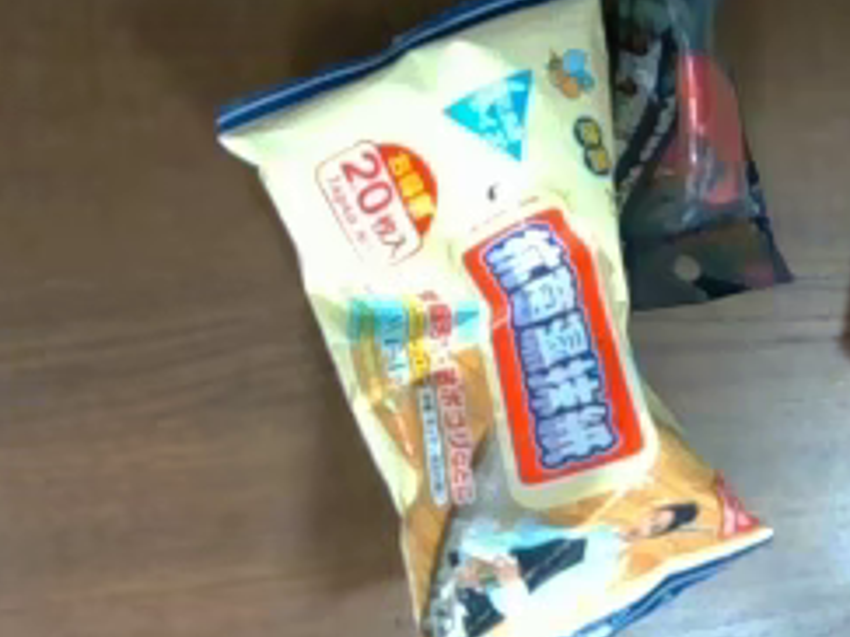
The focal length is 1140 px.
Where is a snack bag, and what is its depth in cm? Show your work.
Pixel: (428, 155)
Opposite edges: (402, 35), (611, 636)
Size in the image = √((611 − 402)² + (636 − 35)²) = 636 px
True size ≈ 21.0 cm
Depth = focal length × true size / size in the image = 1140 × 21.0 / 636 = 37.6 cm
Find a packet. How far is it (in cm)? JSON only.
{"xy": [690, 201], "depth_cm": 38.6}
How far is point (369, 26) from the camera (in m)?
0.379
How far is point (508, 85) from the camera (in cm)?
35.9
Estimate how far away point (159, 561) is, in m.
0.383
